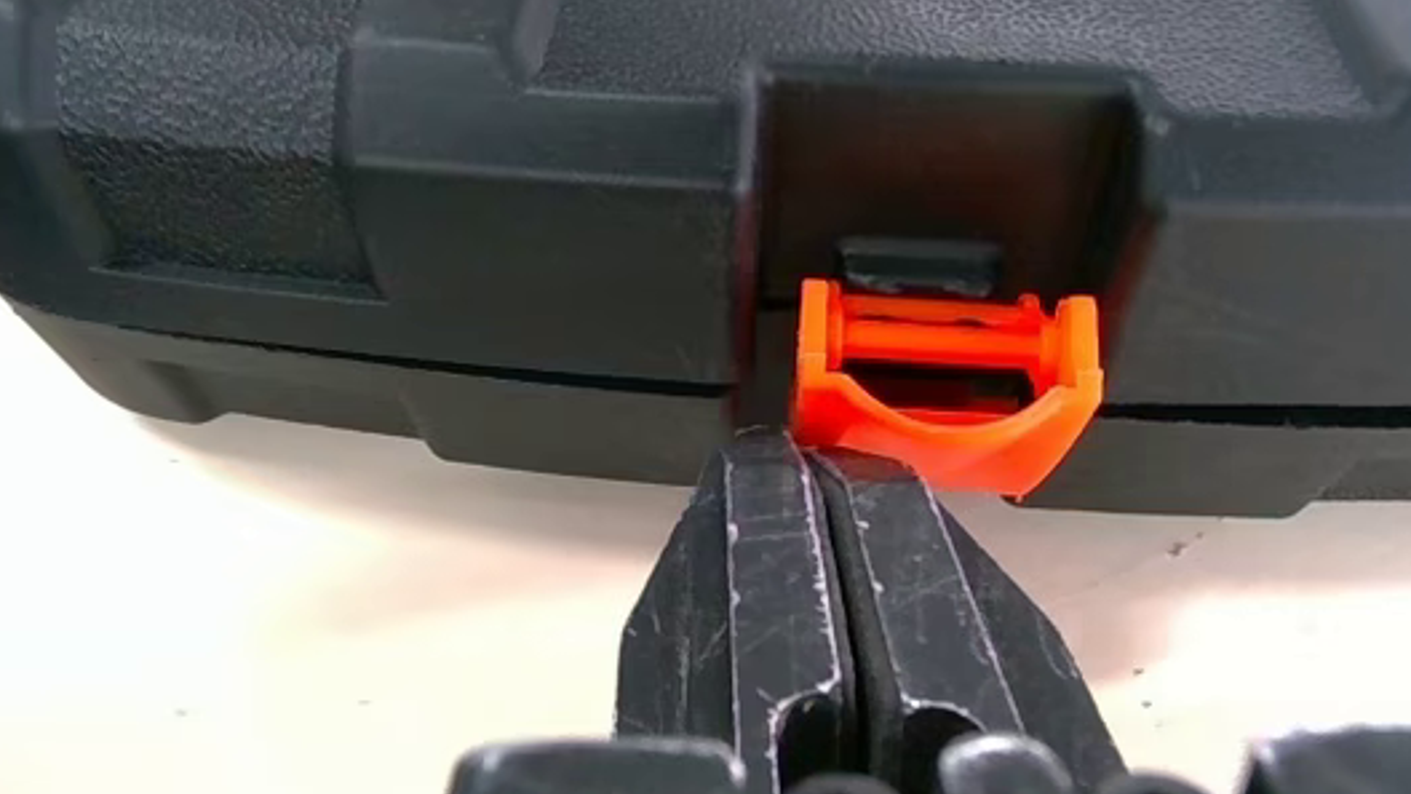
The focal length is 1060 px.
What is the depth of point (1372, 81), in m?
0.090
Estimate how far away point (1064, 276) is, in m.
0.103
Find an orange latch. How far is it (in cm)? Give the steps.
Position in the image: (998, 450)
Opposite edges: (798, 381), (1099, 400)
Size in the image = √((1099 - 798)² + (400 - 381)²) = 302 px
Real size ≈ 2.7 cm
Distance = focal length × real size / size in the image = 1060 × 2.7 / 302 = 9.5 cm
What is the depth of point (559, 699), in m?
0.128
